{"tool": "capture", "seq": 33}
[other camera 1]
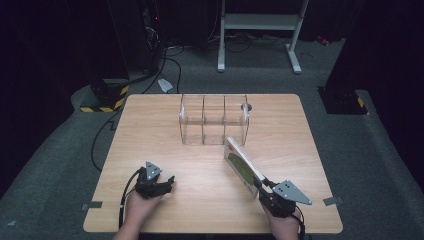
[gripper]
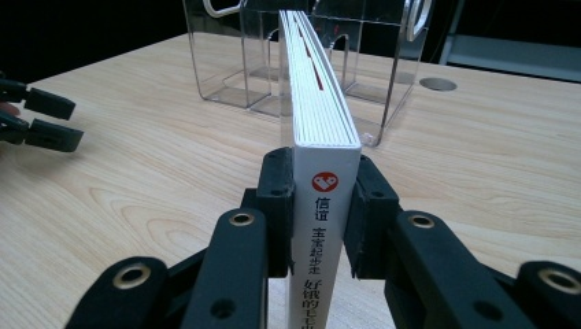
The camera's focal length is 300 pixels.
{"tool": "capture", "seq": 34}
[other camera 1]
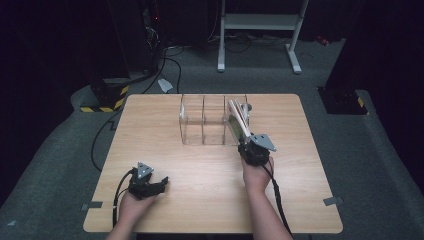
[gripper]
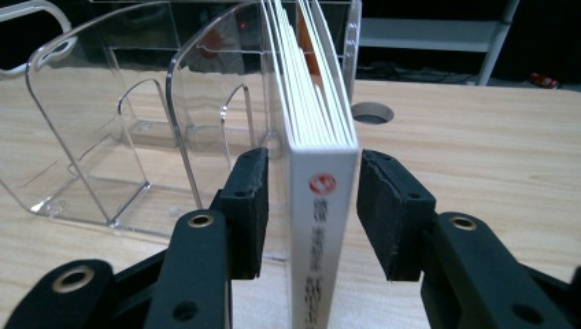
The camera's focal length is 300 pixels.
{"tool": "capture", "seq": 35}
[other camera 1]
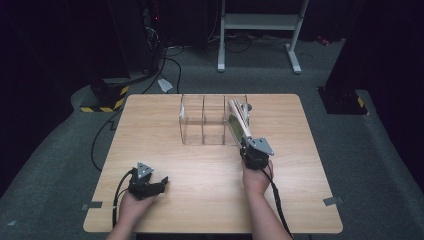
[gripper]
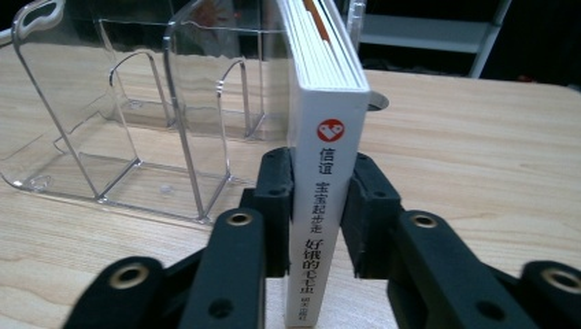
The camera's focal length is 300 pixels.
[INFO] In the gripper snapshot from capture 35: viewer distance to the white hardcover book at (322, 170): 76 mm.
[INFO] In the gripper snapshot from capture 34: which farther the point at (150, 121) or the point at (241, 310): The point at (150, 121).
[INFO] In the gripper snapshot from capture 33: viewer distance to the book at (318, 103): 88 mm.
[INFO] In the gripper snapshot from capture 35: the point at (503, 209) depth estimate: 214 mm.
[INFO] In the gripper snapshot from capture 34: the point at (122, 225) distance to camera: 222 mm.
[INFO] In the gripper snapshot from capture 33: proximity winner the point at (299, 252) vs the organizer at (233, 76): The point at (299, 252).
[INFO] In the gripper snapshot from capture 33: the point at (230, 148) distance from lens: 300 mm.
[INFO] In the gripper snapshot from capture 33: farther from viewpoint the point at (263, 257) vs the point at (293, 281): The point at (293, 281).
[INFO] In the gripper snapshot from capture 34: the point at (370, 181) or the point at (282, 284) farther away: The point at (282, 284).
